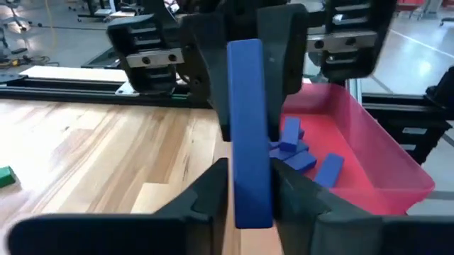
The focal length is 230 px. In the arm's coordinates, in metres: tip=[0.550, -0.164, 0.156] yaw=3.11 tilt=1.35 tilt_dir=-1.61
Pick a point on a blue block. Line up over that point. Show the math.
Blue block: pixel (250, 134)
Going straight down, the gripper lands at: (249, 169)
Error right in the picture ~ -0.003 m
Error up in the picture ~ -0.009 m, ignoring height (the point only appears above the landing spot because of the viewpoint)
Picture right, in the arm's axes = (cos(yaw), sin(yaw)) = (cos(3.11), sin(3.11)) = (-1.000, 0.032)
Picture up, in the arm's axes = (-sin(yaw), cos(yaw)) = (-0.032, -1.000)
Move = error right * picture right + error up * picture up = -0.003 * (-1.000, 0.032) + (-0.009) * (-0.032, -1.000) = (0.003, 0.009) m
Goal = tip + move = (0.550, -0.164) + (0.003, 0.009) = (0.553, -0.155) m
Length of the move = sqrt(0.003**2 + 0.009**2) = 0.009 m
Lined up to begin with (within 0.02 m)? 0.009 < 0.02, so yes
